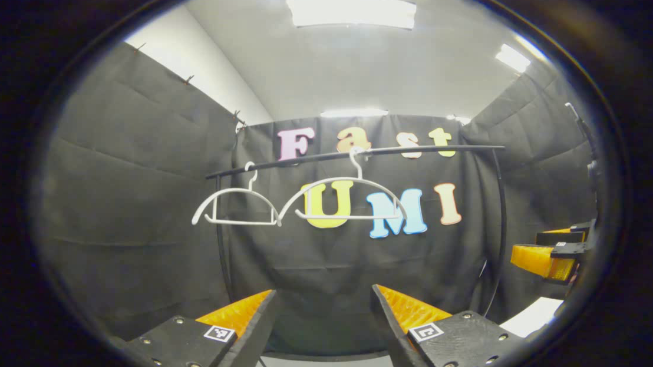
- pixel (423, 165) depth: 1.142 meters
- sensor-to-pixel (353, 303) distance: 0.870 meters
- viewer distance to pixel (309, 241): 1.044 meters
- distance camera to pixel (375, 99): 2.697 meters
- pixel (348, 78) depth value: 2.360 meters
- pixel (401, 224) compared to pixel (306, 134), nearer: pixel (401, 224)
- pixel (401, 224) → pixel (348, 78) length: 2.437 meters
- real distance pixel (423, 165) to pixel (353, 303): 1.080 meters
